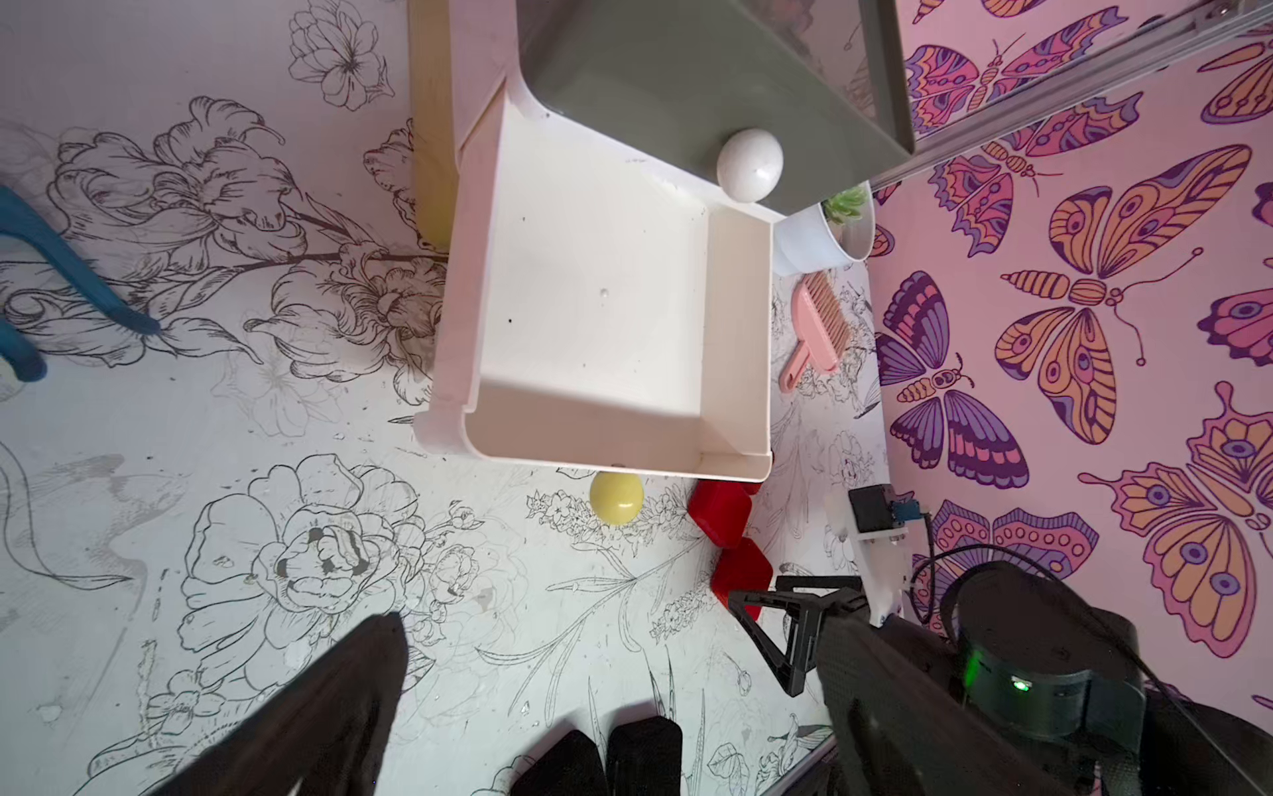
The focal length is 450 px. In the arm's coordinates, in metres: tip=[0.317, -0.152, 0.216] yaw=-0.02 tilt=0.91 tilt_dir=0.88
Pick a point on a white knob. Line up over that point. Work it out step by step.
White knob: pixel (749, 164)
Spot straight below the gripper: (385, 546)
Offset right in the image ≈ 0.085 m
Offset up in the image ≈ 0.156 m
Image right, in the arm's axes = (cos(yaw), sin(yaw)) = (cos(-0.02), sin(-0.02)) = (1.000, -0.020)
Image up, in the arm's axes = (-sin(yaw), cos(yaw)) = (0.020, 1.000)
Move = offset right × image right + offset up × image up = 0.085 × (1.000, -0.020) + 0.156 × (0.020, 1.000) = (0.088, 0.154) m
Goal = tip + move = (0.317, -0.152) + (0.088, 0.154) = (0.405, 0.002) m
Distance to move = √(0.088² + 0.154²) = 0.177 m
Already lined up (within 0.02 m)? 0.177 ≥ 0.02, so no
